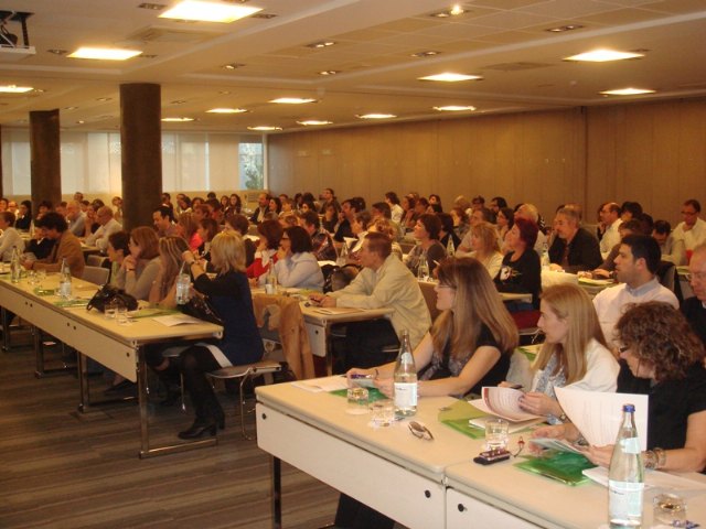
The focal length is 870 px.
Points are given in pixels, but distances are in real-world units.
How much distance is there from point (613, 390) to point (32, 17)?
6.16 m

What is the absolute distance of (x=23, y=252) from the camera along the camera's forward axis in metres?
10.7

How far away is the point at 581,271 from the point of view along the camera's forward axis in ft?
29.0

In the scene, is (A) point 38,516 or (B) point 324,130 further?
(B) point 324,130

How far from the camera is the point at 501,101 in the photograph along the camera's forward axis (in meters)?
16.2

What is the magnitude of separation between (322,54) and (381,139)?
43.4ft

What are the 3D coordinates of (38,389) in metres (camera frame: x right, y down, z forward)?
(-2.83, 1.13, 7.84)

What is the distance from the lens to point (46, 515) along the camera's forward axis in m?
4.94

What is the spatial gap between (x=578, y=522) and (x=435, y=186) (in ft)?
62.9

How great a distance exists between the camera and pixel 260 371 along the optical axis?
6098 mm

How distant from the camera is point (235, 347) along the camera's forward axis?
6113 millimetres

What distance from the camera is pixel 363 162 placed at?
23812 millimetres

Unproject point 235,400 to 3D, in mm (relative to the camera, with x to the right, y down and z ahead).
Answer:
(-982, 1139, 7297)

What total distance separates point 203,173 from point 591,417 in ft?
83.3

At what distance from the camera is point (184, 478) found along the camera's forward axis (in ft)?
18.0

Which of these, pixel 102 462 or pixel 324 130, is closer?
pixel 102 462

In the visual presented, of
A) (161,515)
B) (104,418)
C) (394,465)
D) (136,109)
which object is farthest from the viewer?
(136,109)

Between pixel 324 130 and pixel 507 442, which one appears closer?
pixel 507 442

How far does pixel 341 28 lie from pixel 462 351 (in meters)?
4.57

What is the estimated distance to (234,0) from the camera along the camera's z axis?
6945 millimetres

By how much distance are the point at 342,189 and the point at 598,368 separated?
2129cm

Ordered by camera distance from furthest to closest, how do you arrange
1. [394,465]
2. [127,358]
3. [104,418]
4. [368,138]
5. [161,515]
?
[368,138] → [104,418] → [127,358] → [161,515] → [394,465]

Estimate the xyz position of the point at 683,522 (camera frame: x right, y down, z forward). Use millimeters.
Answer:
(935, 732, 2471)
